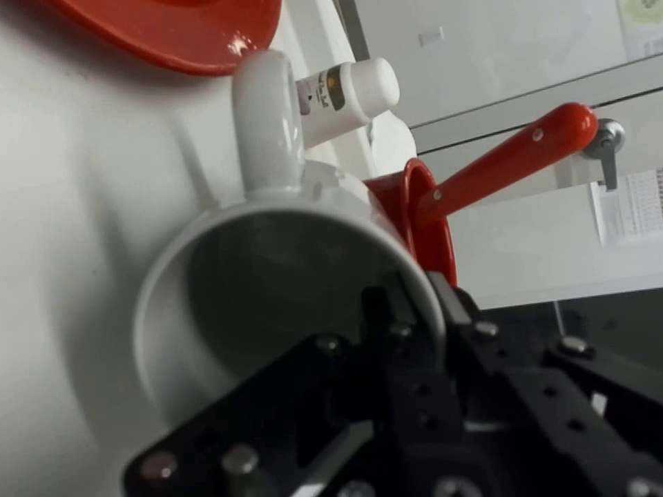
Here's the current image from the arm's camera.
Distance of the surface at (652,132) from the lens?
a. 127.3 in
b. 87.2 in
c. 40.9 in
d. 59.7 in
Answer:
b
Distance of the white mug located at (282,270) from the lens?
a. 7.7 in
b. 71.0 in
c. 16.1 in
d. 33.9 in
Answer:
a
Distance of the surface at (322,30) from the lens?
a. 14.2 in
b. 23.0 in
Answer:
a
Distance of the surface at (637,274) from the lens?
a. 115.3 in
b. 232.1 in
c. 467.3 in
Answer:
a
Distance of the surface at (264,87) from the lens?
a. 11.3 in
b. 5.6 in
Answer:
b
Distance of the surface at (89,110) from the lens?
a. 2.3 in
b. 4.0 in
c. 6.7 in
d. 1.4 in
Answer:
c
